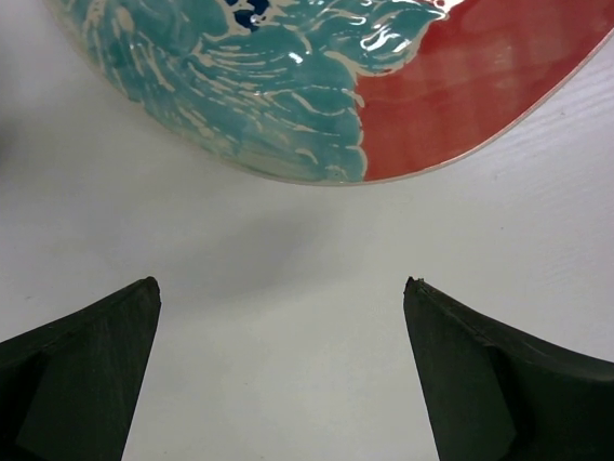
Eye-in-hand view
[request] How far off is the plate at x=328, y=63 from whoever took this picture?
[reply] I'd say 16.9 centimetres.
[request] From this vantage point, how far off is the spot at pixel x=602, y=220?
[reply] Somewhere near 21.9 centimetres.
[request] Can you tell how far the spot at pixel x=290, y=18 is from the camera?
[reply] Looks like 16.2 centimetres.
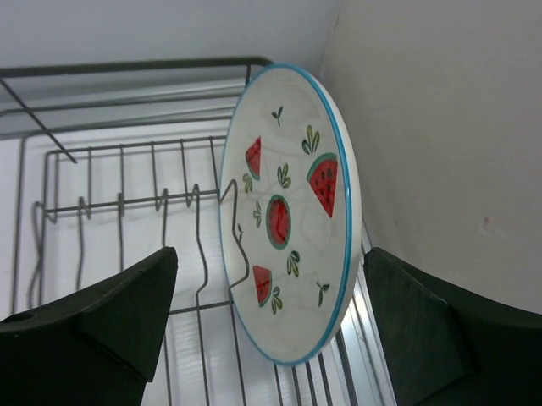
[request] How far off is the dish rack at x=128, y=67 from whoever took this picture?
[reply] I'd say 26.2 centimetres.
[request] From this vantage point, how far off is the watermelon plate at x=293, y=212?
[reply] Somewhere near 22.4 centimetres.
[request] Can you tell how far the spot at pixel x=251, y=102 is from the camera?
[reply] Looks like 25.6 centimetres.
